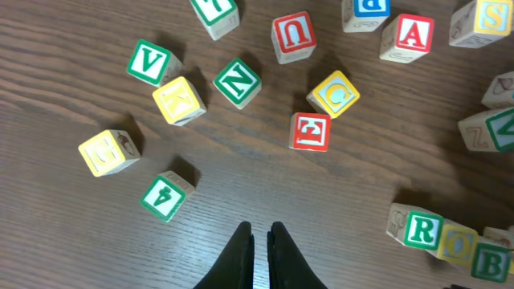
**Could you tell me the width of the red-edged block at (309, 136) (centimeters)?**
I'd say 3.1 centimetres.

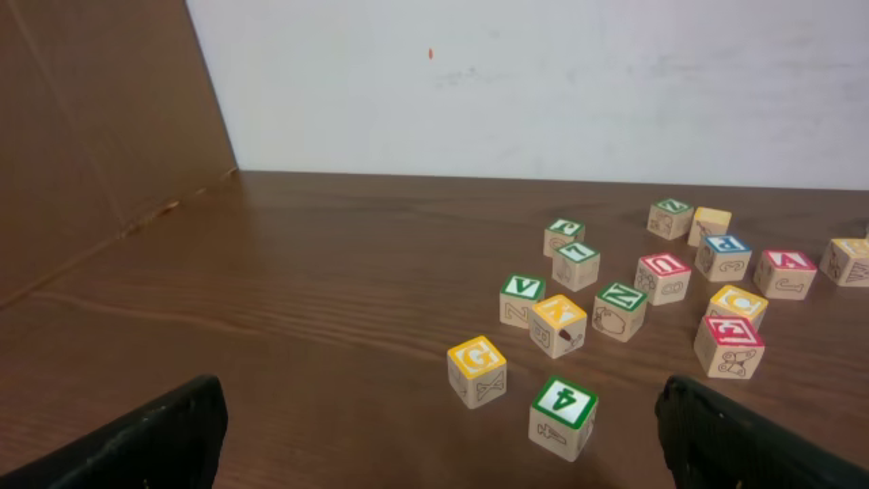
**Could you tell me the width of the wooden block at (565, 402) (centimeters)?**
I'd say 3.7 centimetres.

